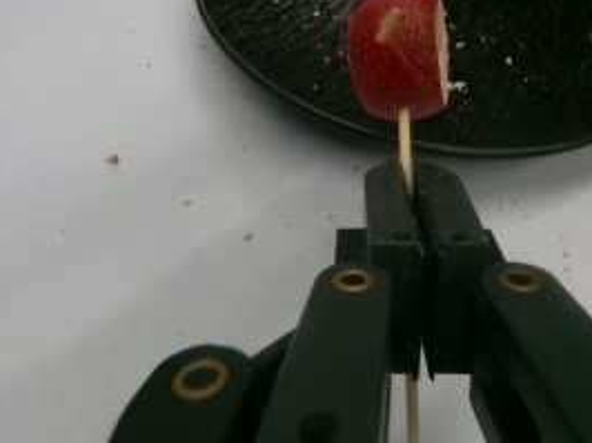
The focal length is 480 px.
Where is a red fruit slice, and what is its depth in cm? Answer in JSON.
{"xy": [399, 56], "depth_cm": 8.8}
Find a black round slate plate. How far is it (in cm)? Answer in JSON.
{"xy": [564, 21], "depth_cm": 21.9}
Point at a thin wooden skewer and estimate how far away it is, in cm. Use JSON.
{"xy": [406, 112], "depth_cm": 9.5}
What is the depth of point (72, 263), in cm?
14.3
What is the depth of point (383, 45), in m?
0.087
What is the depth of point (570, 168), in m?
0.182
